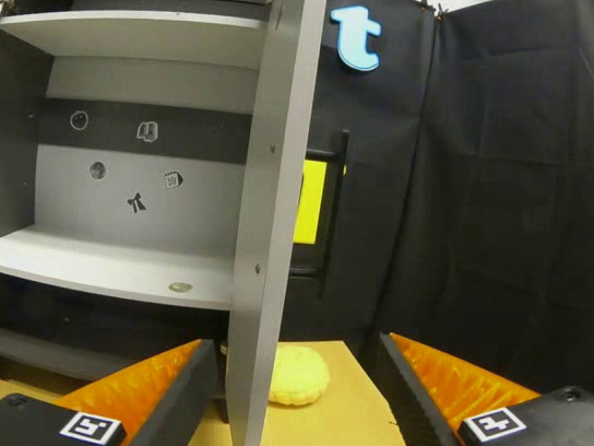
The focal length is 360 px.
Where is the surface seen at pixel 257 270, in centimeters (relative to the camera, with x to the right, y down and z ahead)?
(-3.1, 4.2, 27.0)

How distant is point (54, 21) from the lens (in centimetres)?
35.6

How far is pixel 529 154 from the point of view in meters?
0.800

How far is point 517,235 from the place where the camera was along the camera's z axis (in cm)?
82.9

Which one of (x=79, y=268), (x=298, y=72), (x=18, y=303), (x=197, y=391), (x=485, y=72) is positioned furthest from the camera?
(x=485, y=72)

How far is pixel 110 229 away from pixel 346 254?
31.45 inches

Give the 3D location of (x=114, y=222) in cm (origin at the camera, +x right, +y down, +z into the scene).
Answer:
(-40.7, 0.7, 70.9)

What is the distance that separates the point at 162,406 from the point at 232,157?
68.9cm

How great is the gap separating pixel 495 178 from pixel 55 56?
1.220 meters

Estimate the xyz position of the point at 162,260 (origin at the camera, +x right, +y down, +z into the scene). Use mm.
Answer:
(-256, 86, 633)

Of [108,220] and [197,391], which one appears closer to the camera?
[197,391]

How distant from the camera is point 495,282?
88.2 cm

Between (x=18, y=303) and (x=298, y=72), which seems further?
(x=18, y=303)

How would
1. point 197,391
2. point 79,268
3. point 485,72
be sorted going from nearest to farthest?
point 197,391
point 79,268
point 485,72

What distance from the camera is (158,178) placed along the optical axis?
0.712 metres

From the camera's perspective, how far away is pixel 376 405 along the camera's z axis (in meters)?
0.704

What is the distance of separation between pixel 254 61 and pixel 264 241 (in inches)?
20.44

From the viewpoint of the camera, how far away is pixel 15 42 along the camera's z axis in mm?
401

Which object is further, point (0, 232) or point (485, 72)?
point (485, 72)

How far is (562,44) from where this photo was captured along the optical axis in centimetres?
64.8

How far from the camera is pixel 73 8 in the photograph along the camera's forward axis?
530mm

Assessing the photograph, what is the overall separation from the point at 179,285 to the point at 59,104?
0.536m

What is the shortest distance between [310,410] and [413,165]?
98.2 centimetres
